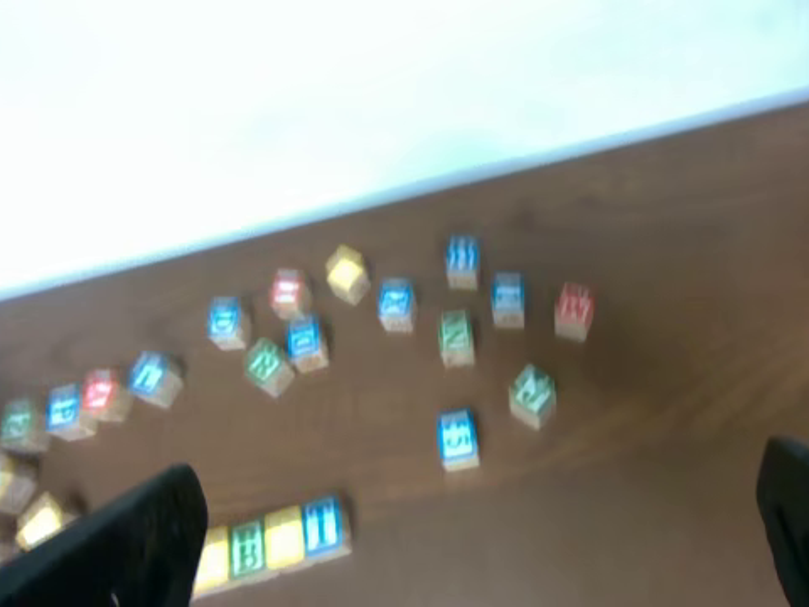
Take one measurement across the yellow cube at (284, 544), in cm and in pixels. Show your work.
Real size ~ 4.3 cm
Opposite edges: (280, 509), (287, 566)
Size in the image = sqrt((287 - 280)**2 + (566 - 509)**2) = 57 px
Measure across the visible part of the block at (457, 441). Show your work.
Real size ~ 4.5 cm
Opposite edges: (453, 412), (461, 467)
Size in the image = sqrt((461 - 453)**2 + (467 - 412)**2) = 56 px
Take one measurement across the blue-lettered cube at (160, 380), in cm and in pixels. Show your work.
Real size ~ 4.8 cm
Opposite edges: (134, 367), (179, 390)
Size in the image = sqrt((179 - 134)**2 + (390 - 367)**2) = 51 px
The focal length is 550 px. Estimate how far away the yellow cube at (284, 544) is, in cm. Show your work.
Depth = focal length * real size / size in the image = 550 * 4.3 / 57 = 41.5 cm
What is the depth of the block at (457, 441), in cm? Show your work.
Depth = focal length * real size / size in the image = 550 * 4.5 / 56 = 44.2 cm
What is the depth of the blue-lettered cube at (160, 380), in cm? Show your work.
Depth = focal length * real size / size in the image = 550 * 4.8 / 51 = 51.8 cm
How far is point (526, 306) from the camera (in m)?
0.555
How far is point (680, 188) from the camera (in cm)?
62.0
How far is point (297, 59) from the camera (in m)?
0.501
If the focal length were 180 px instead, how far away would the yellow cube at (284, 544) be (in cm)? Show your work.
Depth = focal length * real size / size in the image = 180 * 4.3 / 57 = 13.6 cm
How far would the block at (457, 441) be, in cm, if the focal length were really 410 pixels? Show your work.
Depth = focal length * real size / size in the image = 410 * 4.5 / 56 = 32.9 cm
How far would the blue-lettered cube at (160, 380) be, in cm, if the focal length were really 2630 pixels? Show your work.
Depth = focal length * real size / size in the image = 2630 * 4.8 / 51 = 247.5 cm
